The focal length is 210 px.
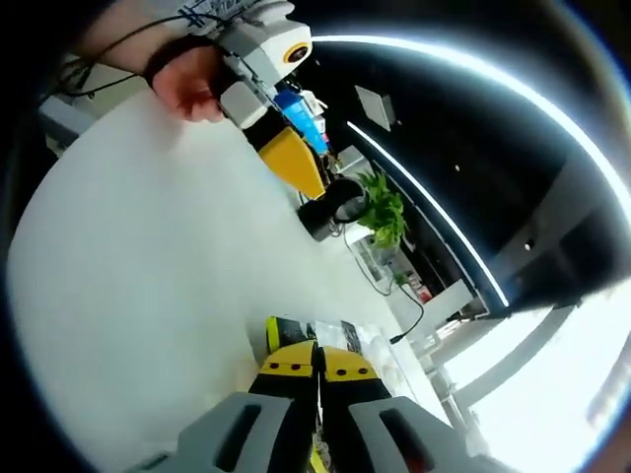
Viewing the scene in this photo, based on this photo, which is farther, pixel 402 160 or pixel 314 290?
pixel 402 160

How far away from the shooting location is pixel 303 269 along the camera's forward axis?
256 mm

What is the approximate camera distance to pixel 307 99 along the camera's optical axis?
481 mm

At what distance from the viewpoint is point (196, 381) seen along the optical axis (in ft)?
0.198

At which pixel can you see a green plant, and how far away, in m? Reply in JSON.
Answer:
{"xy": [383, 212], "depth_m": 0.826}

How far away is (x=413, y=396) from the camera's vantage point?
0.344 metres

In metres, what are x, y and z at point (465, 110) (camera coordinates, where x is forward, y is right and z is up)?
(1.725, 1.655, 1.594)

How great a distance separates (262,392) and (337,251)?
1.655ft

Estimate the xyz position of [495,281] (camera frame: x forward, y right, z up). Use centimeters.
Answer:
(284.3, 302.2, -69.3)

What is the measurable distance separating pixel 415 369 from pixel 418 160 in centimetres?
381.5

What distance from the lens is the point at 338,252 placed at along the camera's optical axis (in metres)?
0.566

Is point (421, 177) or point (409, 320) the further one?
point (421, 177)

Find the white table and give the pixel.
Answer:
(138, 246)

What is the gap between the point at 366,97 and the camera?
332.9 centimetres

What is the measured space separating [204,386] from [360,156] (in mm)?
5445

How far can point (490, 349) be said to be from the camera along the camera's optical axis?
213.7cm

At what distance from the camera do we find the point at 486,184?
2193 millimetres

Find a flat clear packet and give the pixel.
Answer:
(344,335)

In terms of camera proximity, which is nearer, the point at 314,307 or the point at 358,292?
the point at 314,307

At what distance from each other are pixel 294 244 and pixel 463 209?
12.073ft
